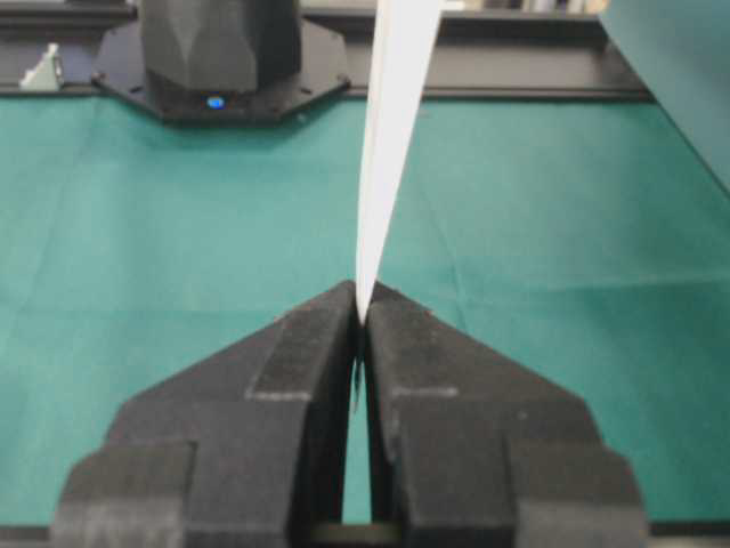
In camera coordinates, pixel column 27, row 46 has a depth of 24.9 in.
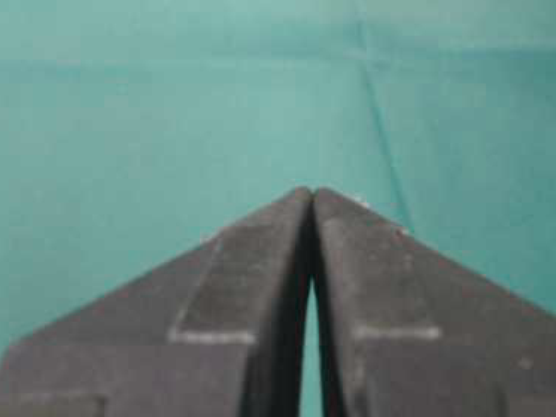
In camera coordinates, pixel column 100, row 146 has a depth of 16.1 in.
